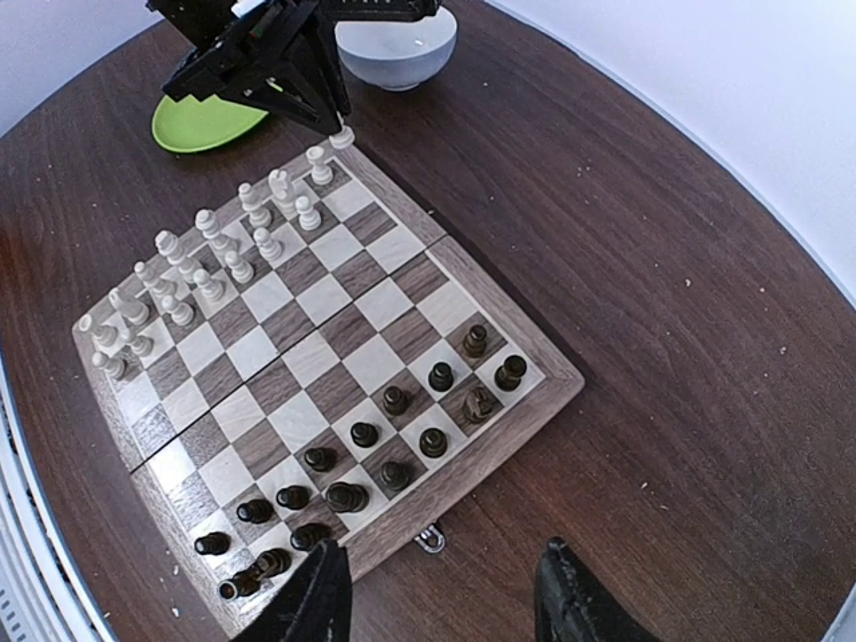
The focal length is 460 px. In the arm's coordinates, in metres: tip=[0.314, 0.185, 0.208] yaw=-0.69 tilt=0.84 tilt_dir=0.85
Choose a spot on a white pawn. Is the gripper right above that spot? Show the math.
White pawn: at (242, 270)
Going straight down, the gripper lands at: (432, 530)
Offset right in the image ≈ -0.135 m
Offset up in the image ≈ 0.171 m
Image right, in the arm's axes = (cos(yaw), sin(yaw)) = (cos(-0.69), sin(-0.69)) = (0.771, -0.637)
Image up, in the arm's axes = (-sin(yaw), cos(yaw)) = (0.637, 0.771)
Move = offset right × image right + offset up × image up = -0.135 × (0.771, -0.637) + 0.171 × (0.637, 0.771) = (0.005, 0.218) m
Goal = tip + move = (0.314, 0.185) + (0.005, 0.218) = (0.319, 0.403) m
Distance to move = √(0.005² + 0.218²) = 0.218 m
Lined up (within 0.02 m)? 0.218 ≥ 0.02, so no
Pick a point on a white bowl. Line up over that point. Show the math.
White bowl: at (393, 56)
Going straight down, the gripper lands at: (432, 530)
Offset right in the image ≈ -0.031 m
Offset up in the image ≈ 0.364 m
Image right, in the arm's axes = (cos(yaw), sin(yaw)) = (cos(-0.69), sin(-0.69)) = (0.771, -0.637)
Image up, in the arm's axes = (-sin(yaw), cos(yaw)) = (0.637, 0.771)
Move = offset right × image right + offset up × image up = -0.031 × (0.771, -0.637) + 0.364 × (0.637, 0.771) = (0.208, 0.300) m
Goal = tip + move = (0.314, 0.185) + (0.208, 0.300) = (0.522, 0.485) m
Distance to move = √(0.208² + 0.300²) = 0.365 m
Lined up before moving (within 0.02 m)? 0.365 ≥ 0.02, so no
